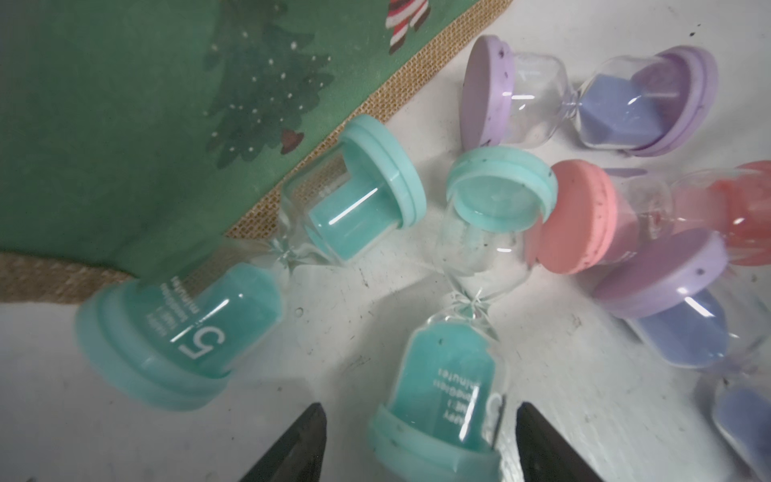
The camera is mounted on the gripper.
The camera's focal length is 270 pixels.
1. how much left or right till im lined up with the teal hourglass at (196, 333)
left 5.8 centimeters
